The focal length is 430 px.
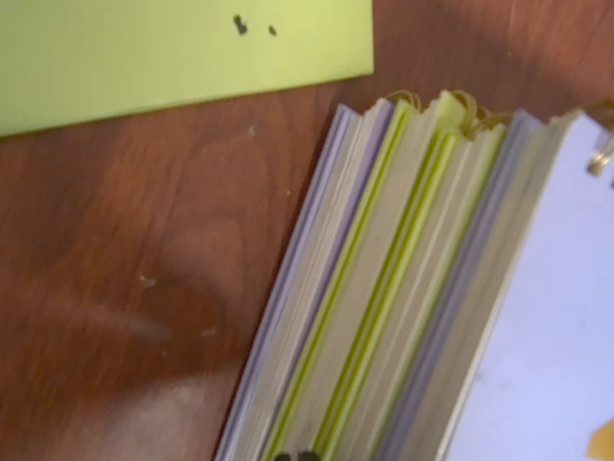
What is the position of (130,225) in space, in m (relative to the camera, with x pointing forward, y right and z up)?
(0.095, -0.039, 0.001)

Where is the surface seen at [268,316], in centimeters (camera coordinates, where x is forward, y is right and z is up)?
(11.7, -1.1, -2.2)

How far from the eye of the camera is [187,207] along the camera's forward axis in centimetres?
10.1

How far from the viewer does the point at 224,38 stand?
95mm

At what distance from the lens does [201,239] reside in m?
0.10

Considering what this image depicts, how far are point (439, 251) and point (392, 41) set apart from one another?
0.200 ft

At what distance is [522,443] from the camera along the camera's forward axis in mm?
96

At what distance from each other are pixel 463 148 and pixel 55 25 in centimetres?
8.5

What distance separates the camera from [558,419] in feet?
0.32

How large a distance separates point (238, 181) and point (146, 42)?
35mm

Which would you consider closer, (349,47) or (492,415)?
(492,415)

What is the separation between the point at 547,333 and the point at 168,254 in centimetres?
8.5

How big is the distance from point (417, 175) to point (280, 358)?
0.06 m

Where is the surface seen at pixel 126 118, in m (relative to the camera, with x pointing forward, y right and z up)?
(0.090, -0.038, 0.022)

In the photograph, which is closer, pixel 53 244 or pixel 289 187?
pixel 53 244

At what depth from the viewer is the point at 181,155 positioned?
9.7 centimetres

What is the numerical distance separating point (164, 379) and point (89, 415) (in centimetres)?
1.8

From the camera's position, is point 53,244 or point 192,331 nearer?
point 53,244

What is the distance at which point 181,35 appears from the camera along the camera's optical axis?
9.1cm

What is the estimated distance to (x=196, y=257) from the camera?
105mm

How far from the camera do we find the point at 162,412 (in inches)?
4.31
